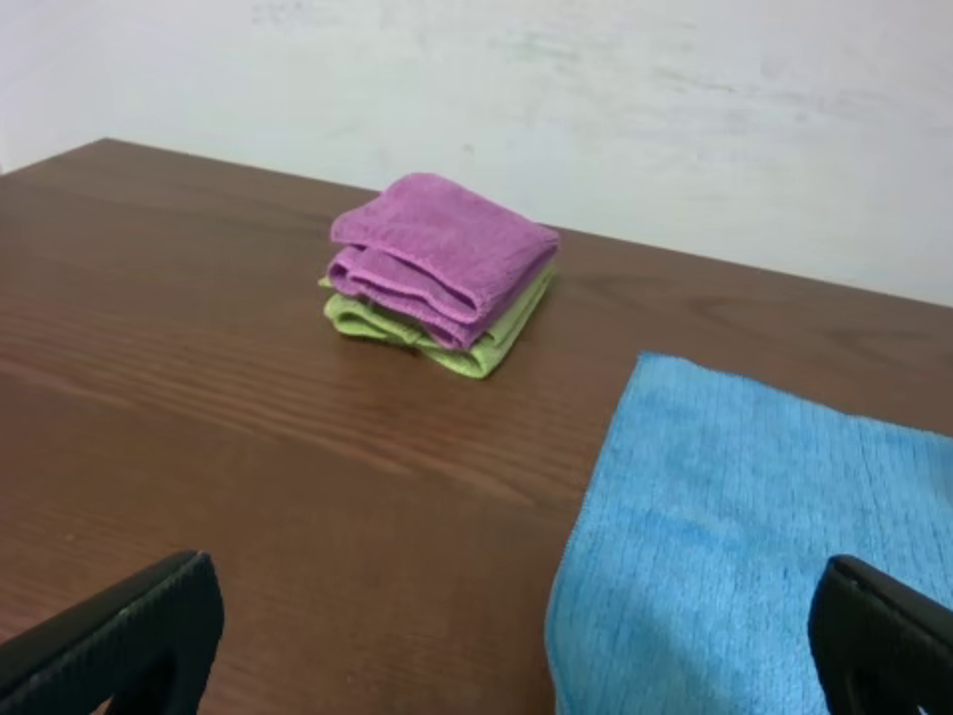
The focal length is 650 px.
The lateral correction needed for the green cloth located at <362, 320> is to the left.
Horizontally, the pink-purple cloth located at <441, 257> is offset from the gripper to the left.
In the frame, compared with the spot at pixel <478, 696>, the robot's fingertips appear higher.
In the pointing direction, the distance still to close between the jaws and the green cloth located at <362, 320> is 31 centimeters.
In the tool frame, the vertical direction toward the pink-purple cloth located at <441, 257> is down.
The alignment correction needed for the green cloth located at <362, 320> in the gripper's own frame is 10 centimeters to the left and 9 centimeters down.
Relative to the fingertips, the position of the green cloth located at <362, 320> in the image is higher.
